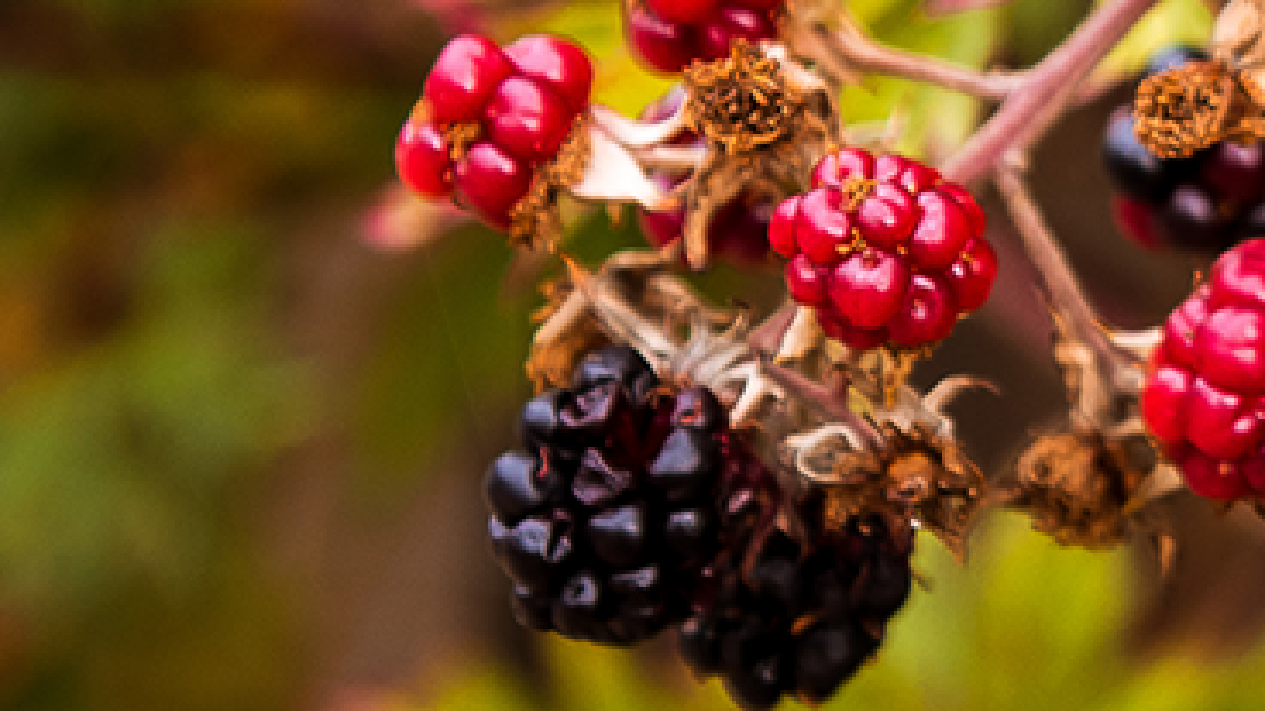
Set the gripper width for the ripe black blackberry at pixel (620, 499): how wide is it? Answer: 18 millimetres
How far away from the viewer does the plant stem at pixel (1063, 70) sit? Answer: 172 millimetres
